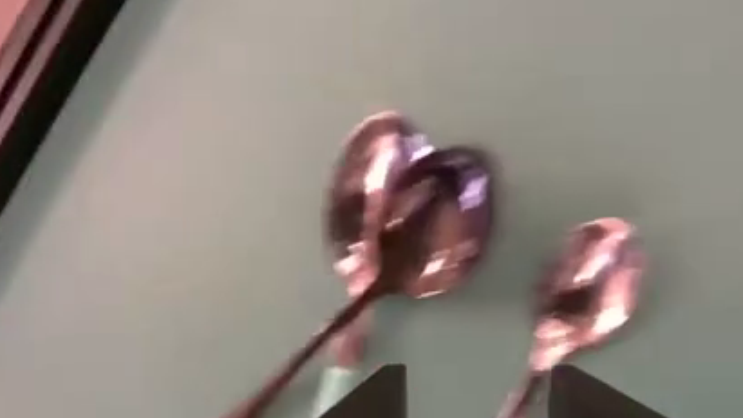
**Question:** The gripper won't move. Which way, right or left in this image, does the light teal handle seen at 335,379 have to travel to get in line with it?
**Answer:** Right

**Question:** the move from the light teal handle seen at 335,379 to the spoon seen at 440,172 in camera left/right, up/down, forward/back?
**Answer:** Right 3.8 cm, up 7.1 cm, back 2.3 cm

